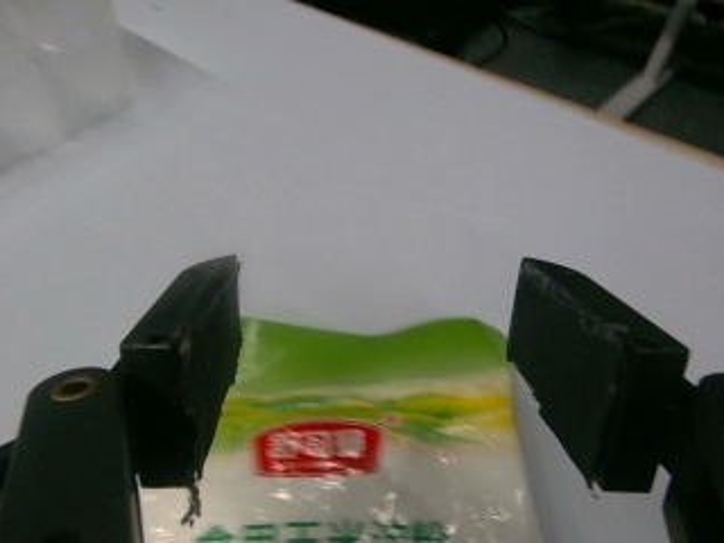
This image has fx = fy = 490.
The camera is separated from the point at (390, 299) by 8.9 in.
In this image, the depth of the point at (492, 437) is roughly 6.3 in.
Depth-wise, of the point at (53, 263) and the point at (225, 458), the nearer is the point at (225, 458).
